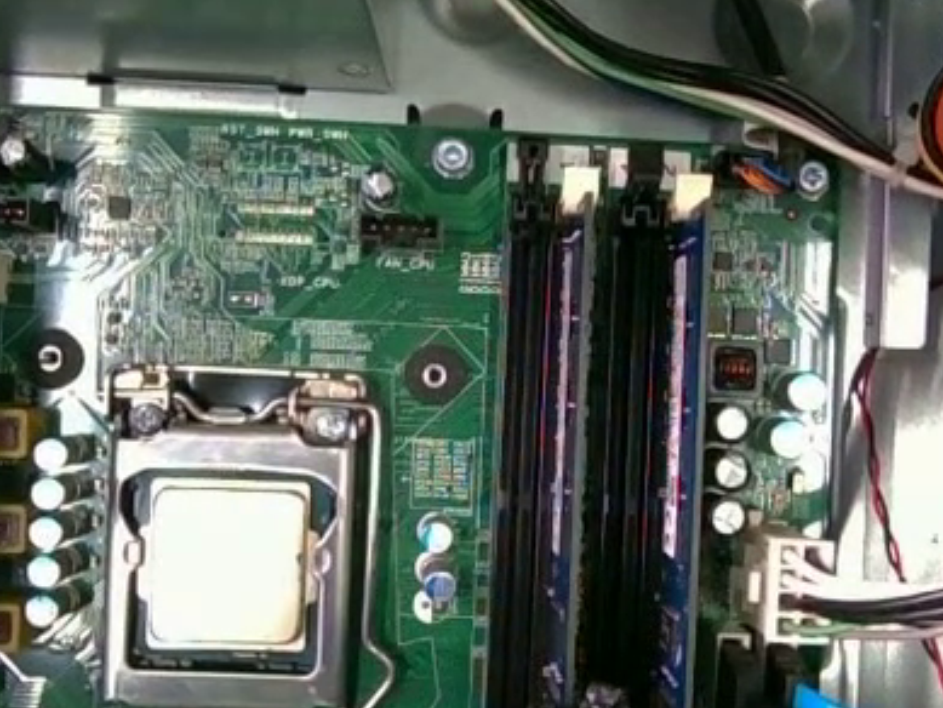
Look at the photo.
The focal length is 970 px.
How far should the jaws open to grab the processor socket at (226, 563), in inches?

About 1.2 in across.

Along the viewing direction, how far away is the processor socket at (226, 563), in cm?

It's roughly 18.3 cm from the lens.

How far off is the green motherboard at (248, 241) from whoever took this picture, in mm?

Roughly 190 mm.

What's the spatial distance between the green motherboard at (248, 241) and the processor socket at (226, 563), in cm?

6.3 cm

